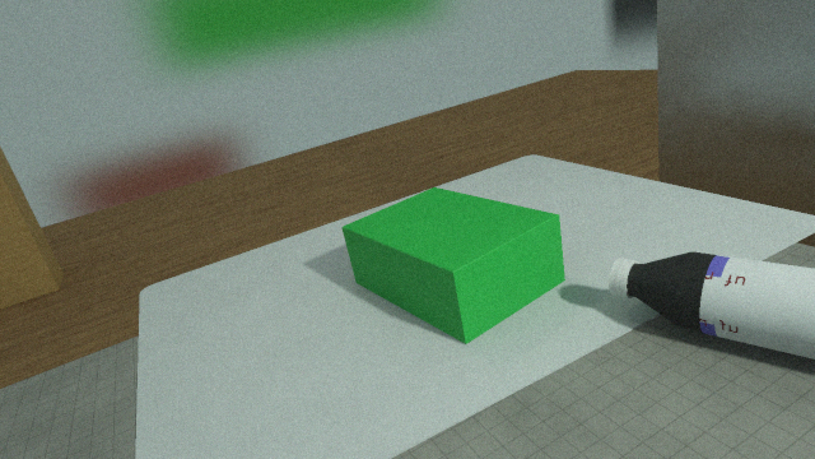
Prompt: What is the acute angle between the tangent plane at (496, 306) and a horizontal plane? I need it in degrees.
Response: 90°

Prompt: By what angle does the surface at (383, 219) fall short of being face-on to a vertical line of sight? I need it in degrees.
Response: 0°

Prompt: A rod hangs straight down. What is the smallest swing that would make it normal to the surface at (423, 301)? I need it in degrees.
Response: 90°

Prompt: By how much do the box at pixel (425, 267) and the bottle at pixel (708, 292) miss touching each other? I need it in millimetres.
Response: 57 millimeters

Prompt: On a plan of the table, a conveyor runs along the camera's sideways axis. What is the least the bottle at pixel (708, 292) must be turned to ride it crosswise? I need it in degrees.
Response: 43°

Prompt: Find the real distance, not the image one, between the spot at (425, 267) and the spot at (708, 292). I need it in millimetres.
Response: 200 millimeters

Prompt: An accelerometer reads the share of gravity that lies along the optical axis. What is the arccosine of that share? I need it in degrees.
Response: 68°

